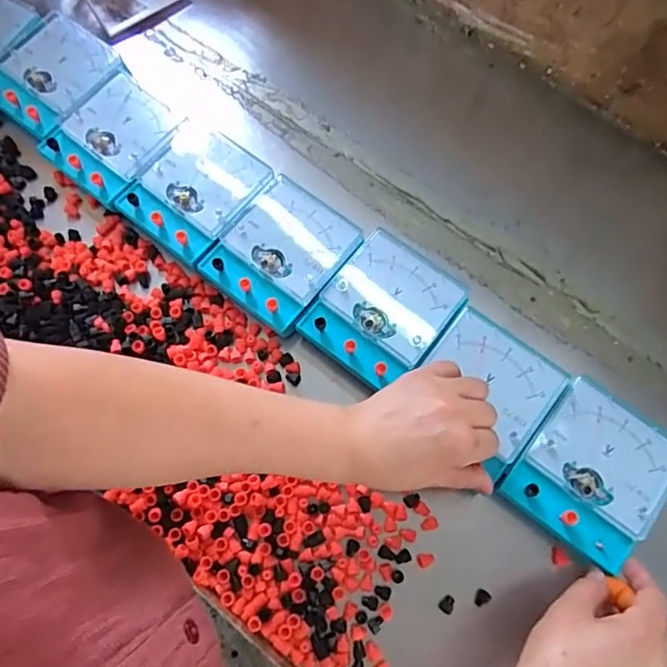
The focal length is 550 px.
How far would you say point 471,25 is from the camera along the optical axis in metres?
0.572

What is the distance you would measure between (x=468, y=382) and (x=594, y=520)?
5.54 inches

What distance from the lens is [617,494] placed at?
1.326 ft

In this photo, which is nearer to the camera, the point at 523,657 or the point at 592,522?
the point at 523,657

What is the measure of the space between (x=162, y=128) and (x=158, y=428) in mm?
335

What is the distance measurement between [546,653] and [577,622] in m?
0.029

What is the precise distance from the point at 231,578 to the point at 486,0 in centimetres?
57.8

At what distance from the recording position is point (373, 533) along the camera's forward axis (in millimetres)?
427

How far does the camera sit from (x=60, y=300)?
492mm

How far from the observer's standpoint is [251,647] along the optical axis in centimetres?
39.2

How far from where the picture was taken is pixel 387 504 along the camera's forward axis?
431 millimetres

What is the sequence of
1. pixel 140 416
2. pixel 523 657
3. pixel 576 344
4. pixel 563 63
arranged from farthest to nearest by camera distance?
pixel 563 63
pixel 576 344
pixel 523 657
pixel 140 416

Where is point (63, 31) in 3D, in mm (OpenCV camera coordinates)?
(-280, -313, 566)

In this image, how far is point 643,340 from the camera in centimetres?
48.4

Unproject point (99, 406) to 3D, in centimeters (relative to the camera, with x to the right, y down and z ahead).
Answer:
(-11.8, 3.7, 27.4)

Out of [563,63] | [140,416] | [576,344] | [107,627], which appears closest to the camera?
[107,627]

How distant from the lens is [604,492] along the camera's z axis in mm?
405

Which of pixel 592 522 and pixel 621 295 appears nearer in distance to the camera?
pixel 592 522

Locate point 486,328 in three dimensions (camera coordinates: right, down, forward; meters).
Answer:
(0.121, -0.004, 0.434)

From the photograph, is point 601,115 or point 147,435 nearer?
point 147,435

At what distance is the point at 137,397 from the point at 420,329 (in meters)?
0.236

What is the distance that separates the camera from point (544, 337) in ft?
1.584

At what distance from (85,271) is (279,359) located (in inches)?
7.82
